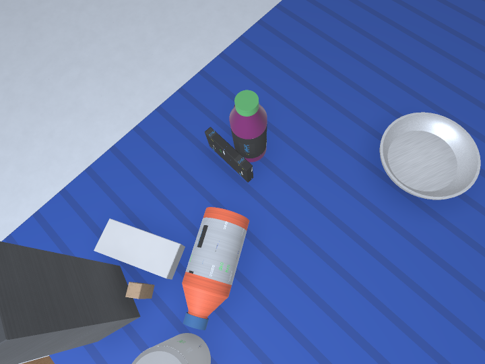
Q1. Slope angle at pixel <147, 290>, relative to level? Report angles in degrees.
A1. 90

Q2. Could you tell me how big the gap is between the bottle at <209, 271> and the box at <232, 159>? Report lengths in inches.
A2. 2.5

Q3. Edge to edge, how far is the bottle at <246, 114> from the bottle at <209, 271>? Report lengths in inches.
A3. 3.9

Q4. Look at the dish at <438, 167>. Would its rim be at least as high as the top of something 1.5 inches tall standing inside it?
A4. No

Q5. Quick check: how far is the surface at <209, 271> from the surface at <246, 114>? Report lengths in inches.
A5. 7.8

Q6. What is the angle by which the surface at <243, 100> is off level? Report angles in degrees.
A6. 0

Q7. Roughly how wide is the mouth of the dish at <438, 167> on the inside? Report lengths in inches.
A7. 5.2

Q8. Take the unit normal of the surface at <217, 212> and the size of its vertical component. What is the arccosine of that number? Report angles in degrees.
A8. 16

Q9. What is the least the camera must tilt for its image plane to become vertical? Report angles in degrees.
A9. 70

